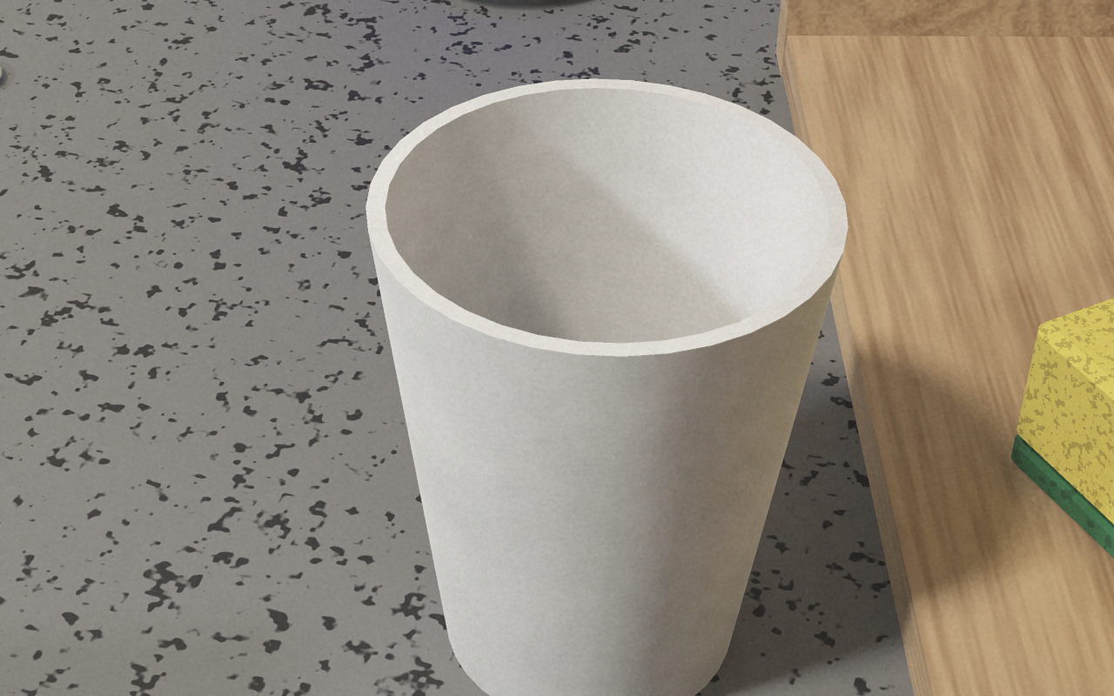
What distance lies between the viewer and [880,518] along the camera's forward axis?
40.1 centimetres

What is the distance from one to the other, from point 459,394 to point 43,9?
0.956ft

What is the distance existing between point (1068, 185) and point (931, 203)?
3.4 centimetres

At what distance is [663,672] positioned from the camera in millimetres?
354

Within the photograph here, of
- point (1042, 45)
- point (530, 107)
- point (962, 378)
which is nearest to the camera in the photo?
point (530, 107)

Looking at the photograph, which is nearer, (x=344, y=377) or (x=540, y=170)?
(x=540, y=170)

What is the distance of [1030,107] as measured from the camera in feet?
1.649

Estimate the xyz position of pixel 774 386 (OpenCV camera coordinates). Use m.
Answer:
(0.033, 0.006, 0.314)

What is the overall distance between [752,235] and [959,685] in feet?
0.283

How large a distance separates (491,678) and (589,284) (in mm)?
73

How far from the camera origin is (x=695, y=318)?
1.207 ft

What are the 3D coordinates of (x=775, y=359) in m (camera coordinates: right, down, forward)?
(0.033, 0.002, 0.309)

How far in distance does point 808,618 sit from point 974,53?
7.75 inches

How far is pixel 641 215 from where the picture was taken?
362 mm

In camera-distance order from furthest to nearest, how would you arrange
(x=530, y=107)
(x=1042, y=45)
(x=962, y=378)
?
(x=1042, y=45)
(x=962, y=378)
(x=530, y=107)

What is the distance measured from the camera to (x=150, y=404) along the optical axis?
0.427 meters

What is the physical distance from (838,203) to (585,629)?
0.082 m

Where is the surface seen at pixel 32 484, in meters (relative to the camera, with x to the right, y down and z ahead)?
(-0.105, 0.027, 0.408)

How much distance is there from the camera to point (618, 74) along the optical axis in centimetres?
53.4

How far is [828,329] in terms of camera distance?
452 millimetres

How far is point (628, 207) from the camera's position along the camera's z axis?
0.362m

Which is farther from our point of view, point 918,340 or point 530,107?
point 918,340
